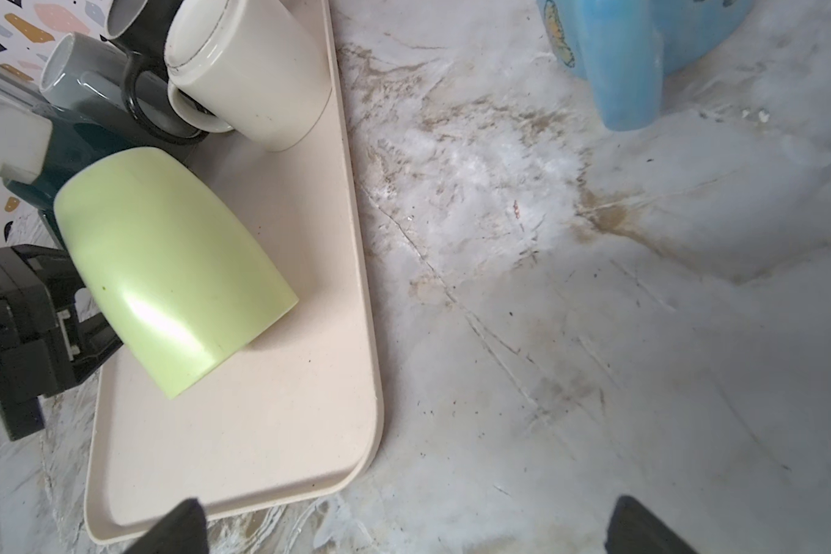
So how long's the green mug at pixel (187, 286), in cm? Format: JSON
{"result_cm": 11.4}
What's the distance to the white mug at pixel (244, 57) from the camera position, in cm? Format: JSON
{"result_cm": 24.8}
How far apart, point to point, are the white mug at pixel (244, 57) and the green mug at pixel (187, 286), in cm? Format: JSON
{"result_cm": 14.0}
